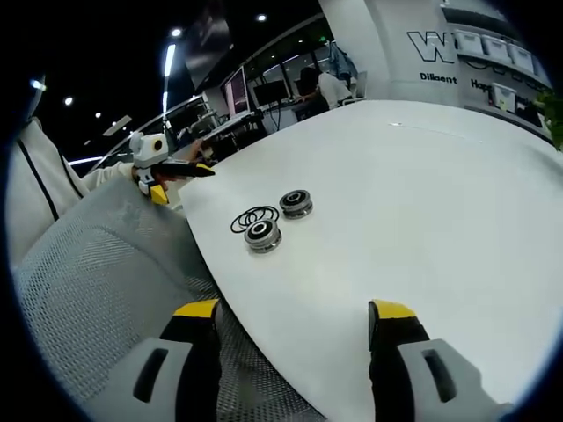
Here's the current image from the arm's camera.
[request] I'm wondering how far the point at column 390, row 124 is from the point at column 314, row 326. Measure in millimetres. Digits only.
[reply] 570
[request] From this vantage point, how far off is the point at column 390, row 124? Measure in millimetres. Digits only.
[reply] 457
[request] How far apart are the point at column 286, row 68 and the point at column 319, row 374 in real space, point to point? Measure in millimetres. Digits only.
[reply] 4680
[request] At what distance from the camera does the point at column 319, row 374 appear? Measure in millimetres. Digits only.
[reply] 95
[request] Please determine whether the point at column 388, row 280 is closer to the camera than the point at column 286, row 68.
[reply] yes
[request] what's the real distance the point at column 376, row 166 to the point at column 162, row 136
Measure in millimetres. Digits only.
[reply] 422
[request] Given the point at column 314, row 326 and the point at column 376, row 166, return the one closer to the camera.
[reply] point at column 314, row 326
